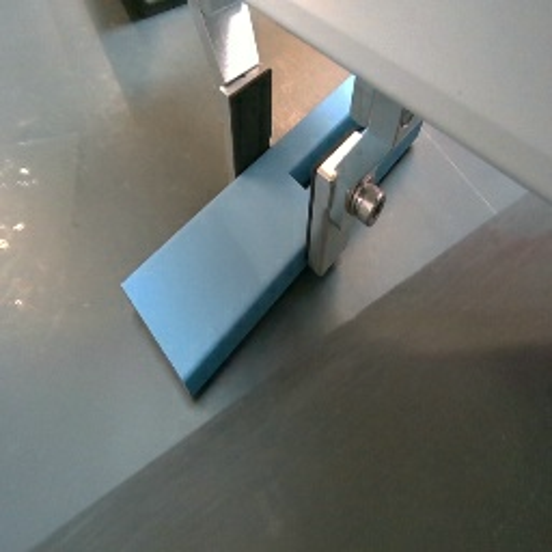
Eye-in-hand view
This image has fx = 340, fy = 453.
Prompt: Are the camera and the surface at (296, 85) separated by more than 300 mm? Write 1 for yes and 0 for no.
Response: 0

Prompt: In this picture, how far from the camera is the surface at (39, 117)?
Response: 184 mm.

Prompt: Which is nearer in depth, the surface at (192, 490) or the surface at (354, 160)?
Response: The surface at (192, 490).

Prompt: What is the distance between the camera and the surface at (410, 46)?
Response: 66 mm.

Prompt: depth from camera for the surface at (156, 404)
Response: 124 mm.

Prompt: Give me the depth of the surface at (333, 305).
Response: 141 mm.

